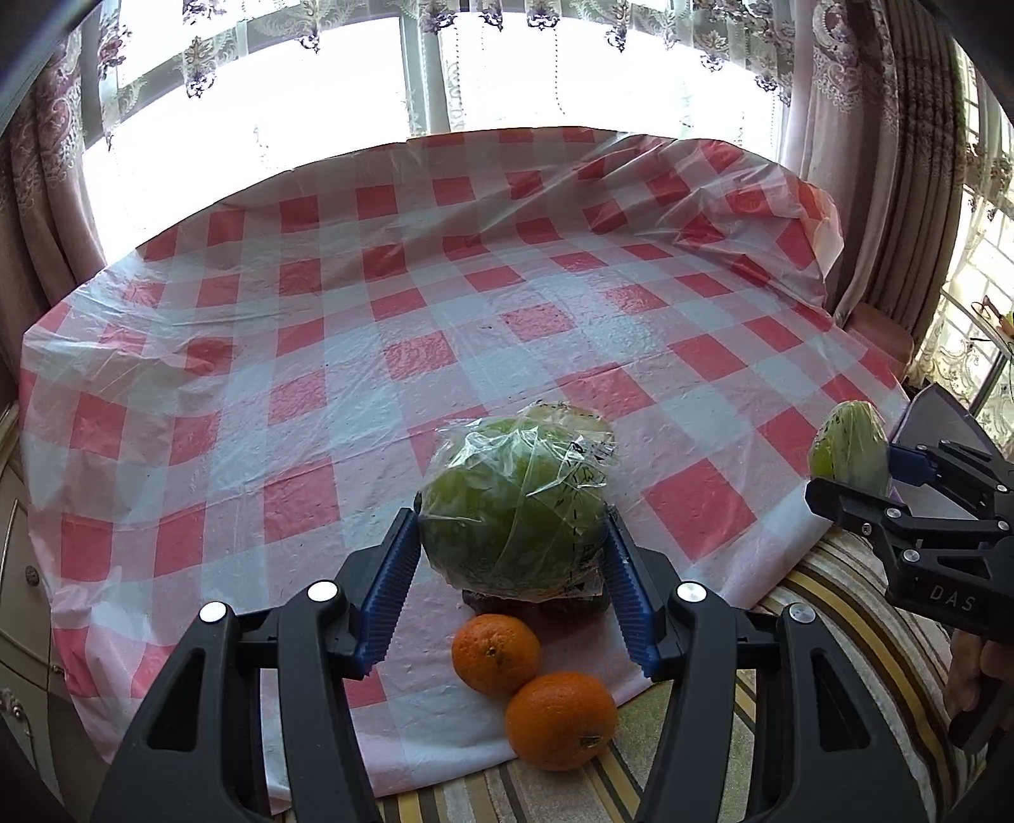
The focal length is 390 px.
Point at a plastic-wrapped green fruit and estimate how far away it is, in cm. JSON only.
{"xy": [512, 515], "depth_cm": 9.8}
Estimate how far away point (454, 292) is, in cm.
40.9
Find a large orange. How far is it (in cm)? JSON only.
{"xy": [561, 718], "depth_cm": 10.9}
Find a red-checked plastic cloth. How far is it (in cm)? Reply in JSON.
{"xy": [234, 407], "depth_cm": 29.7}
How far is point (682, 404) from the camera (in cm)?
27.0
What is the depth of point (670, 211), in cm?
48.5
